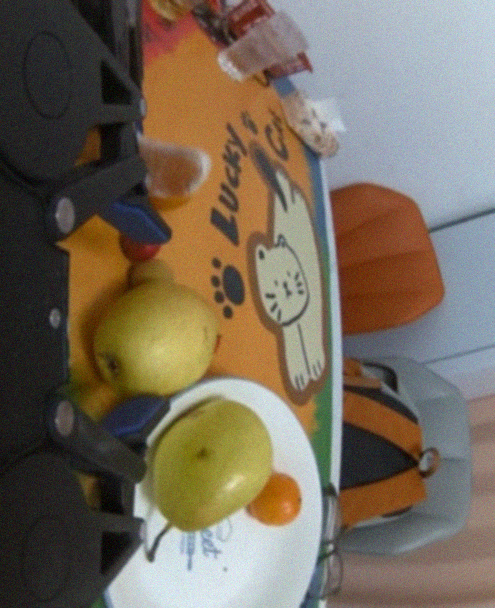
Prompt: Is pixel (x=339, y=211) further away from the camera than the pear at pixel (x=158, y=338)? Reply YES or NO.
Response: YES

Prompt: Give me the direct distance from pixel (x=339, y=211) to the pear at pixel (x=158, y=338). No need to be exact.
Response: distance from pixel (x=339, y=211) to the pear at pixel (x=158, y=338) is roughly 102 centimeters

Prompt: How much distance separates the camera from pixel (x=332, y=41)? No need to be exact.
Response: Pixel (x=332, y=41) appears at a camera distance of 65 centimeters.

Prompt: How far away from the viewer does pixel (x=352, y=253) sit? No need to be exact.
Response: Pixel (x=352, y=253) has a depth from the camera of 107 centimeters.

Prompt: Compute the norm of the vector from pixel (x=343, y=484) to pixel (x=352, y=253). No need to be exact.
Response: A string stretched from pixel (x=343, y=484) to pixel (x=352, y=253) would measure 74 centimeters.

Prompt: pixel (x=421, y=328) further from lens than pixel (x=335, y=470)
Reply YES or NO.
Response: YES

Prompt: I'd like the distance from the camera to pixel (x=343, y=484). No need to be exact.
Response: The scene depth at pixel (x=343, y=484) is 53 centimeters.

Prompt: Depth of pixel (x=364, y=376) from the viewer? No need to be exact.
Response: Pixel (x=364, y=376) is at a depth of 65 centimeters.

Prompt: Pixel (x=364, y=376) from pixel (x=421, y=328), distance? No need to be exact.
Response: The direct distance between pixel (x=364, y=376) and pixel (x=421, y=328) works out to 46 centimeters.

